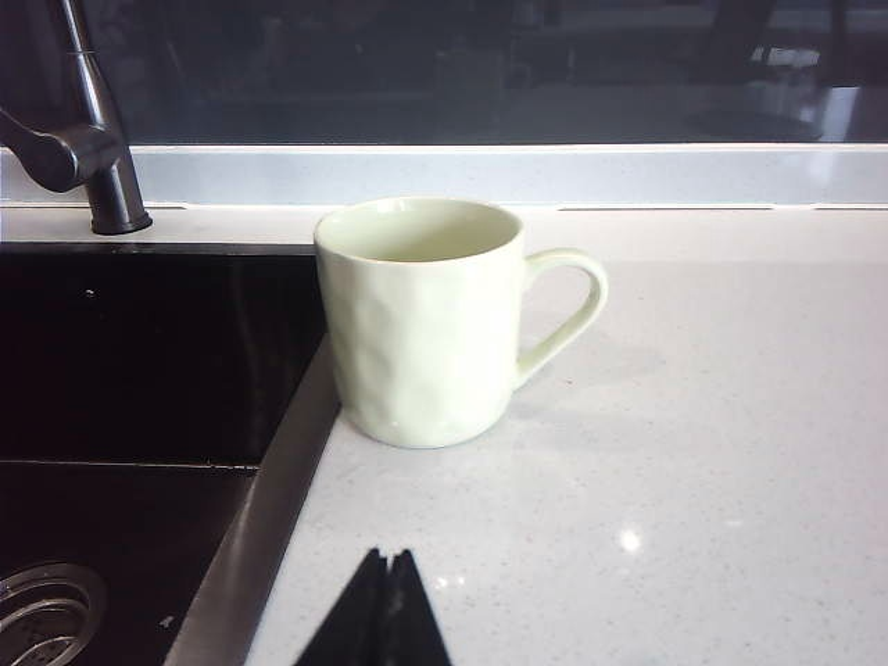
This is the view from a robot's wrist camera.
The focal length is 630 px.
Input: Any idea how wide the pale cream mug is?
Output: 12.1 centimetres
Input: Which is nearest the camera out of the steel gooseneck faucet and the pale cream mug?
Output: The pale cream mug
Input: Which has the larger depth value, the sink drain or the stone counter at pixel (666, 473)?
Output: The stone counter
